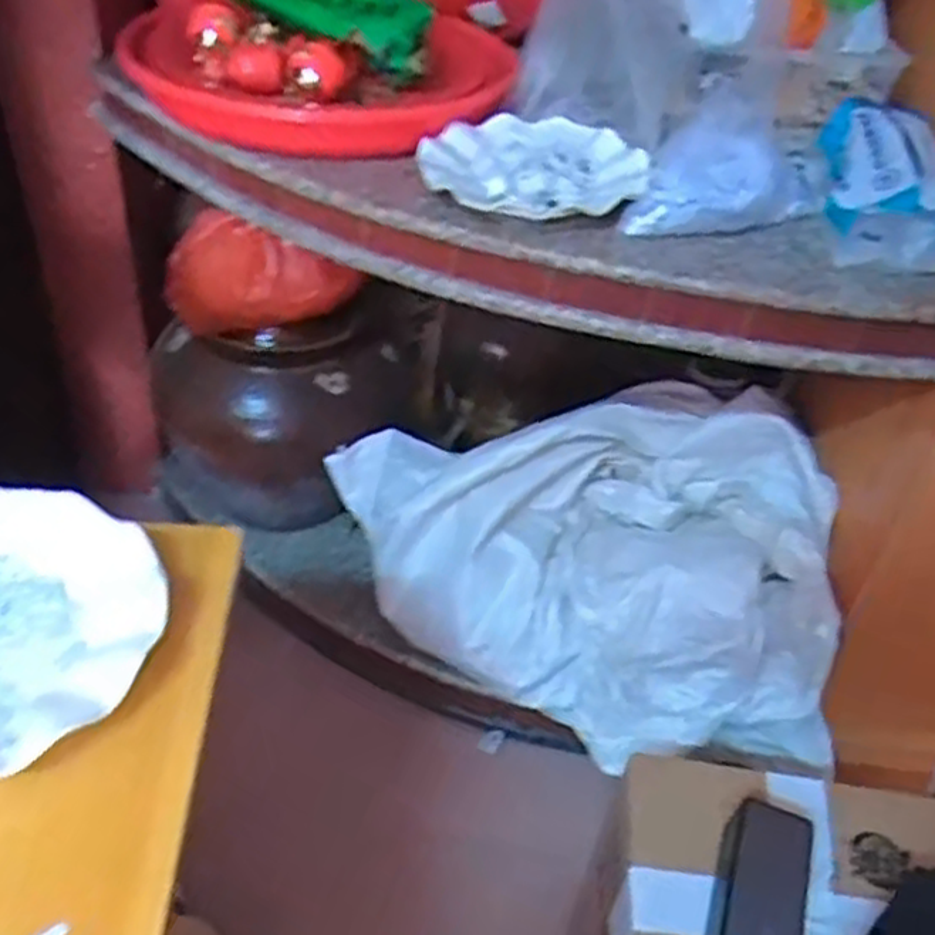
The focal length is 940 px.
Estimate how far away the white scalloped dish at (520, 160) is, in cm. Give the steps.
Edges: (416, 160), (650, 175)
Actual span ~ 19.5 cm
Span in pixels = sqrt((650 - 416)**2 + (175 - 160)**2) = 234 px
Depth = focal length * actual span / span in pixels = 940 * 19.5 / 234 = 78.3 cm
